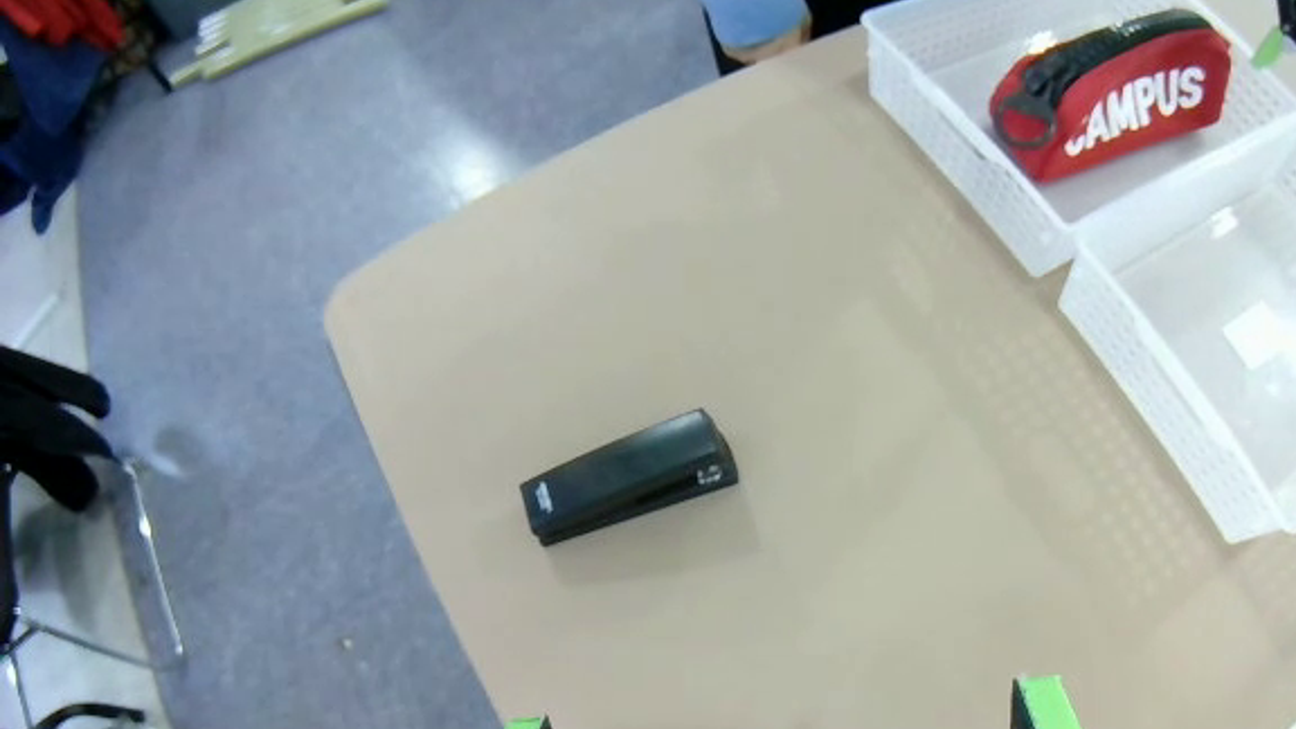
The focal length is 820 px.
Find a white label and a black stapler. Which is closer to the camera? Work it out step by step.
White label: pixel (1256, 334), depth ≈ 48.5 cm
Black stapler: pixel (678, 462), depth ≈ 42.6 cm
Compare the depths: 42.6 < 48.5
Closer: black stapler
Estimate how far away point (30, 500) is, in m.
1.48
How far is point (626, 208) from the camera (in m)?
0.53
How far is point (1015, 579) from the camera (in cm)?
44.7
